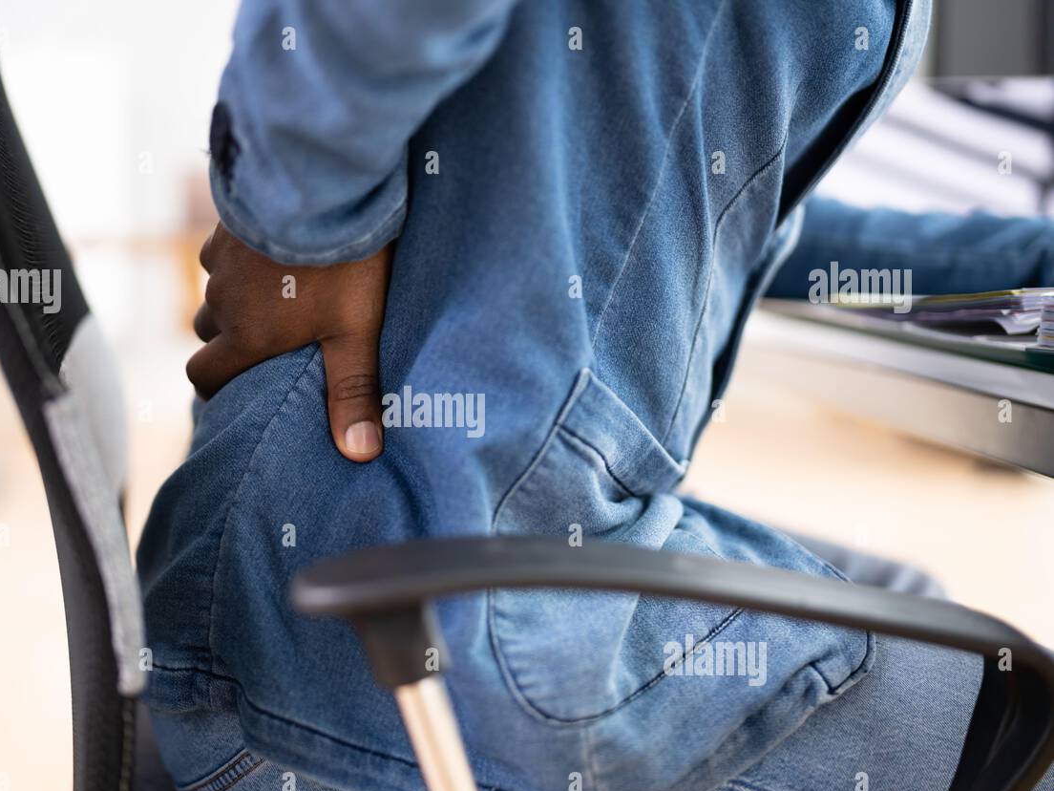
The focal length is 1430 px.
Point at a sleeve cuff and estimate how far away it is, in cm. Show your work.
Location: (288, 214)
Edges: (211, 181), (392, 239)
Size in pixels = sqrt((392 - 211)**2 + (239 - 181)**2) = 190 px
True size ~ 10.0 cm
Distance from the camera = focal length * true size / size in pixels = 1430 * 10.0 / 190 = 75.3 cm
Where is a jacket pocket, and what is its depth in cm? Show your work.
Location: (603, 506)
Edges: (579, 722), (608, 389)
Size in pixels = sqrt((608 - 579)**2 + (722 - 389)**2) = 334 px
True size ~ 18.4 cm
Distance from the camera = focal length * true size / size in pixels = 1430 * 18.4 / 334 = 78.8 cm
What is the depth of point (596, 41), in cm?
79.4
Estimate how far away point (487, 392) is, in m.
0.77
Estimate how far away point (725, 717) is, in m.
0.78
